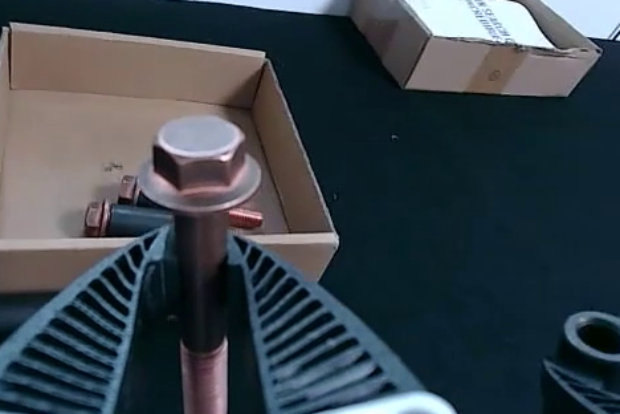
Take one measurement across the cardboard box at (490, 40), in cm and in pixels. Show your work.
True size ≈ 25.5 cm
Opposite edges: (355, 23), (598, 55)
Apparent size = √((598 − 355)² + (55 − 23)²) = 245 px
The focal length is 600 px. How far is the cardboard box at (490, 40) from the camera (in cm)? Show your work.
Distance = focal length × true size ÷ apparent size = 600 × 25.5 ÷ 245 = 62.4 cm
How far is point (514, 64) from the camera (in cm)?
60.1
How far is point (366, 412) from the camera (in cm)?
7.8
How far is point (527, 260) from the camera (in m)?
0.422
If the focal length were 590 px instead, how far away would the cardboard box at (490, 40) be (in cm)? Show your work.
Distance = focal length × true size ÷ apparent size = 590 × 25.5 ÷ 245 = 61.4 cm
